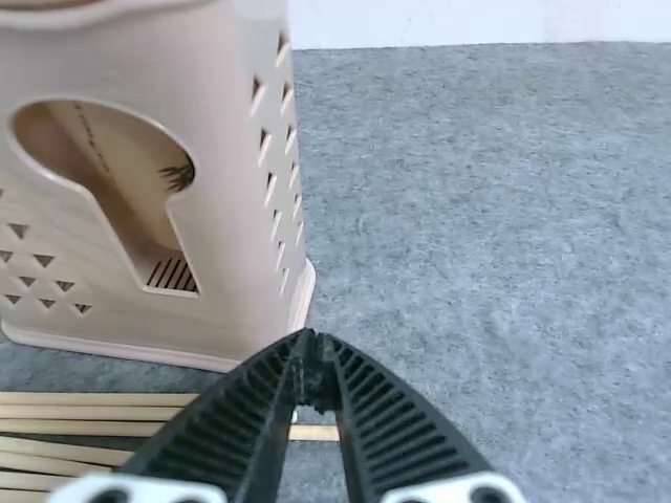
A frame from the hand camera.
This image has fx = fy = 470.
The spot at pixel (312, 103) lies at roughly 36cm from the camera.
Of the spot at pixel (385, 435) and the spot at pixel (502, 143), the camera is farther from the spot at pixel (502, 143).
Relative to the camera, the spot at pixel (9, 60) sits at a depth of 10cm.
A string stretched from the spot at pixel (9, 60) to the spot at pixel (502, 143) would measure 29cm.
